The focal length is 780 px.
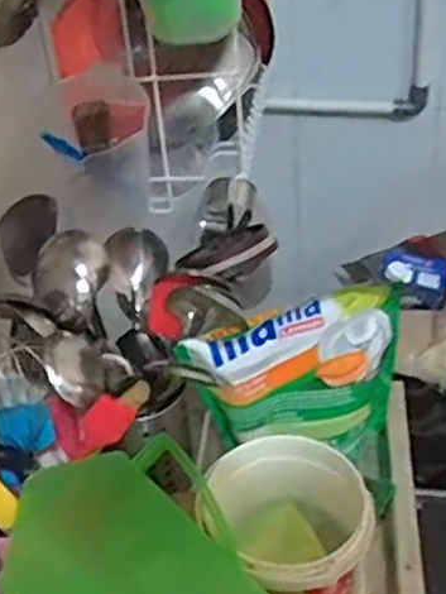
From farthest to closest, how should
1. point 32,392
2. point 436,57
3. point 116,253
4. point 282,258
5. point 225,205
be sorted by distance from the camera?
point 282,258, point 436,57, point 225,205, point 116,253, point 32,392

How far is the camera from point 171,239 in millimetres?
925

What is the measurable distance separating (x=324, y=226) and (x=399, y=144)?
21.0cm

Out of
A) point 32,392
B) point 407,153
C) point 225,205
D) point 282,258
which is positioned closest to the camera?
point 32,392

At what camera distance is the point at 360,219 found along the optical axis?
1480 millimetres

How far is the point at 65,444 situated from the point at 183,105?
408 mm

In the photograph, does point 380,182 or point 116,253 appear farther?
point 380,182

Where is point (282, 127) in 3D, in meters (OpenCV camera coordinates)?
(0.101, -0.290, 1.331)

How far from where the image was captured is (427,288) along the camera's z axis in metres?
1.145

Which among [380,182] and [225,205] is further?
[380,182]

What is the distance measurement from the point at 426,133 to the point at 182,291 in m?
0.838

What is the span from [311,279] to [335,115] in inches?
14.40

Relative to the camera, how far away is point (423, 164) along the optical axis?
141.6 centimetres

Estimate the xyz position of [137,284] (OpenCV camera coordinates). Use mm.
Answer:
(-81, -11, 731)

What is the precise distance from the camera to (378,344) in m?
0.694

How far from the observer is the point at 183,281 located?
2.147ft

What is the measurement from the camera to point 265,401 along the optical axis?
2.381 ft

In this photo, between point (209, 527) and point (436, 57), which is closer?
point (209, 527)

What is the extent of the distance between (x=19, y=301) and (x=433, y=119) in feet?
3.049

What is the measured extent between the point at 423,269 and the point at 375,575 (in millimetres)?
582

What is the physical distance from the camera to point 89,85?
81.2 centimetres

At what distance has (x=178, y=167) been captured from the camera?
96.3cm

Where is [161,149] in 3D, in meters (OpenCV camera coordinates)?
(-0.072, -0.170, 0.897)
